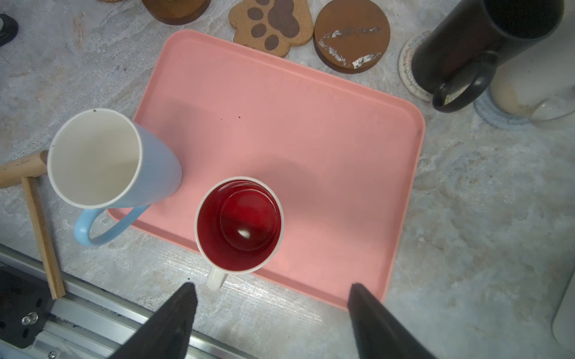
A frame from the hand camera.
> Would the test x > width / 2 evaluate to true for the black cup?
Yes.
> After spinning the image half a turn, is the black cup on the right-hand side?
No.
